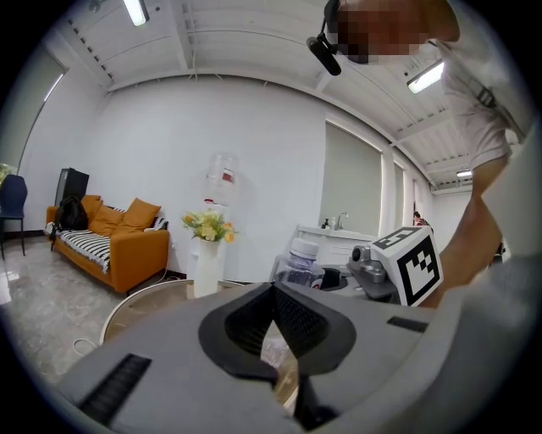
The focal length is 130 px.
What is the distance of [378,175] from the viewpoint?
195.5cm

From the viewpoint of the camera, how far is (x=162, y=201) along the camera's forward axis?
1.153 metres

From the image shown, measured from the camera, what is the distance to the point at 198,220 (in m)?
0.416

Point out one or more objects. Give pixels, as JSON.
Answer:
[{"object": "orange sofa", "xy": [118, 242]}]

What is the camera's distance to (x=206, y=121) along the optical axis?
125.2cm

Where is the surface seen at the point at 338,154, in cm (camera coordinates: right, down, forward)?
(103.3, -96.4, 173.1)

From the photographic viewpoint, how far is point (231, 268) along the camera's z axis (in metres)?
1.286

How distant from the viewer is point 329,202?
64.97 inches

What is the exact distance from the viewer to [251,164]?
4.432 ft

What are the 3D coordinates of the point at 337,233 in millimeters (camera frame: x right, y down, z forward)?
(525, 132, 946)

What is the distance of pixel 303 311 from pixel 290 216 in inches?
54.13

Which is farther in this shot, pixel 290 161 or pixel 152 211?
pixel 290 161

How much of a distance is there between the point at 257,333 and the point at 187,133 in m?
1.859

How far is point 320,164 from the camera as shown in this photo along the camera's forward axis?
1532 millimetres

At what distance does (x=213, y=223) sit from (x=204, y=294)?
0.282m

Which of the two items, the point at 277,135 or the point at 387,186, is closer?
the point at 277,135

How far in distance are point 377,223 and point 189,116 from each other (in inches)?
130.61

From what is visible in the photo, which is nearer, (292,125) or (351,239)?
(351,239)
